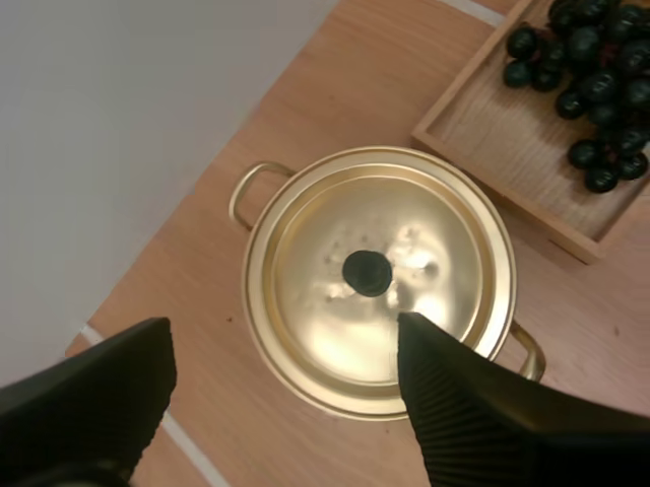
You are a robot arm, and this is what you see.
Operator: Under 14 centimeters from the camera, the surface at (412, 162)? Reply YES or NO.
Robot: NO
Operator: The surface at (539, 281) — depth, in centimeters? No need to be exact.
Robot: Somewhere near 29 centimeters.
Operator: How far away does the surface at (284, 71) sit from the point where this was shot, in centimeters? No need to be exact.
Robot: About 38 centimeters.
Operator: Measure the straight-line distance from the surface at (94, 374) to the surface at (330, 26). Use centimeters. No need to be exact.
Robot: Roughly 38 centimeters in a straight line.
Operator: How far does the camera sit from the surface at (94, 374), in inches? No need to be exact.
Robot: I'd say 3 inches.
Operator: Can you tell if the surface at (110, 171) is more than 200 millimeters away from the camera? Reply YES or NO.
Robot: YES
